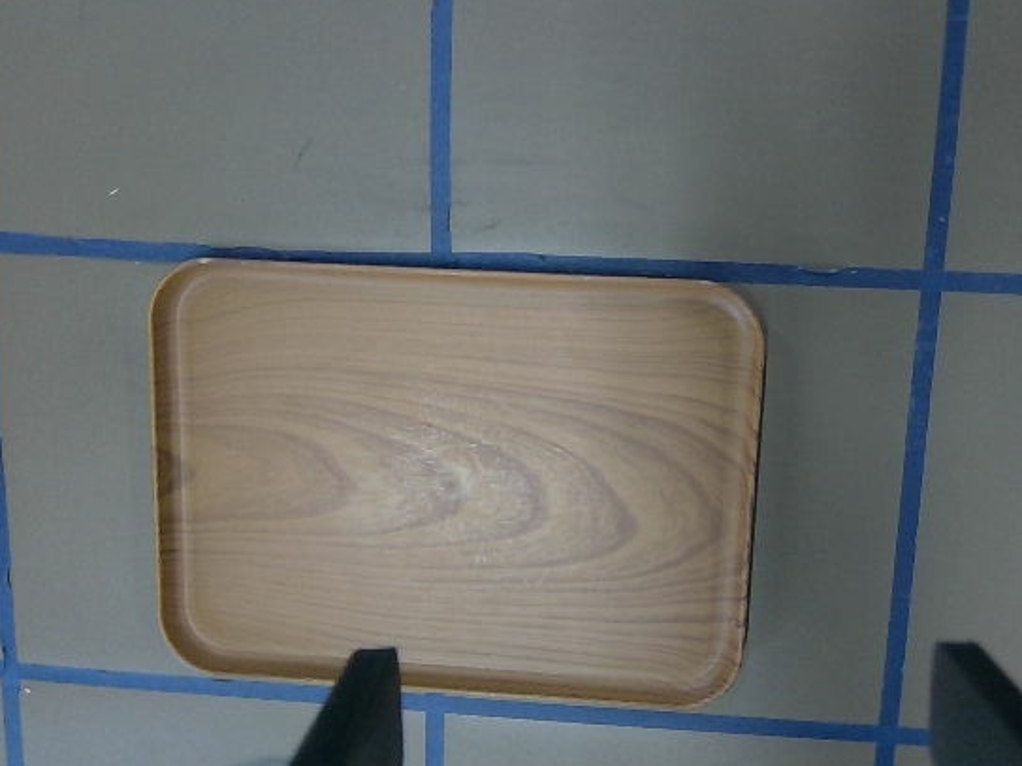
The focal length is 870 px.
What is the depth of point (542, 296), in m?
0.44
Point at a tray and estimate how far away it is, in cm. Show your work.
Position in the image: (480, 473)
Endpoints: (157, 470), (751, 496)
Span in pixels = √((751 − 157)² + (496 − 470)²) = 595 px
Actual span ≈ 31.5 cm
Distance = focal length × actual span ÷ span in pixels = 870 × 31.5 ÷ 595 = 46.1 cm
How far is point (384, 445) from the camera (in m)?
0.46
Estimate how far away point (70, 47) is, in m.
0.44
